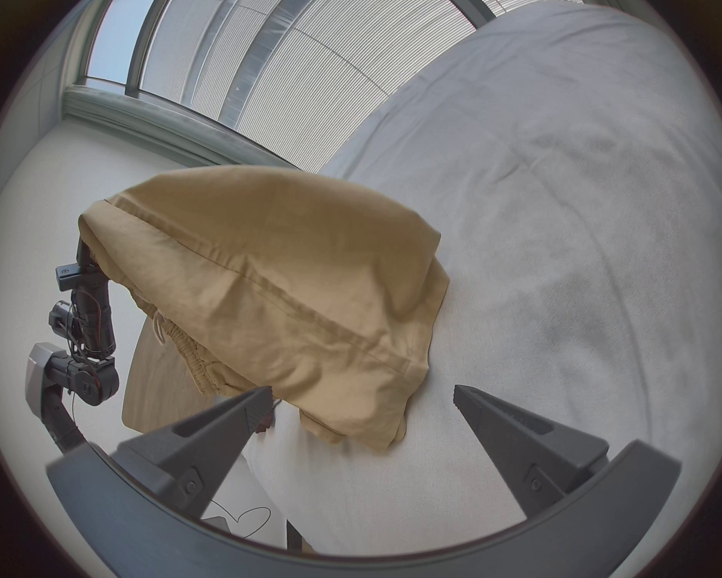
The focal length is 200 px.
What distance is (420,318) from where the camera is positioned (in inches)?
6.84

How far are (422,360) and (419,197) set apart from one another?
0.693 feet

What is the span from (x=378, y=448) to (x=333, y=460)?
3.78 inches

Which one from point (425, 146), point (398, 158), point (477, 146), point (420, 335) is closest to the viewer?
point (420, 335)

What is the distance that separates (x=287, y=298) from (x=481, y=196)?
0.214 m

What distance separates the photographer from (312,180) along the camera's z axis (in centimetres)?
13.4

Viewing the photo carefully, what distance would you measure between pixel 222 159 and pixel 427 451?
1.559m

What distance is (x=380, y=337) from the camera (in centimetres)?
14.9

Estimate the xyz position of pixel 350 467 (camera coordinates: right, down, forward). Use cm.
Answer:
(-1.2, 20.1, 17.7)

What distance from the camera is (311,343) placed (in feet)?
0.530

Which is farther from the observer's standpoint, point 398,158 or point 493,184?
point 398,158

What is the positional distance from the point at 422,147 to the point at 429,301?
288mm

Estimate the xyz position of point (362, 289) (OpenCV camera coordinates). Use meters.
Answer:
(0.002, 0.000, 0.160)

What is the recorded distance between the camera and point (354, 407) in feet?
0.485

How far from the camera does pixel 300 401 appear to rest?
0.533 feet

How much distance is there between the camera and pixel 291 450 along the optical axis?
0.274 m

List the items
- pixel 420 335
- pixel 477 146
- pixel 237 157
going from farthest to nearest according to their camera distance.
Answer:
pixel 237 157, pixel 477 146, pixel 420 335

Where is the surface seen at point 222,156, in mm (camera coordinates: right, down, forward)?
(-868, -825, 932)

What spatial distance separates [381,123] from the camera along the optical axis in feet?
1.782

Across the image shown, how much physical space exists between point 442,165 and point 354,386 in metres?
0.294

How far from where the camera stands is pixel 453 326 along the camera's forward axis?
0.160m

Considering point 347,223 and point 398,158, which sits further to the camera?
point 398,158

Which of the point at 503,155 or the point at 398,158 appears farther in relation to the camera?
the point at 398,158
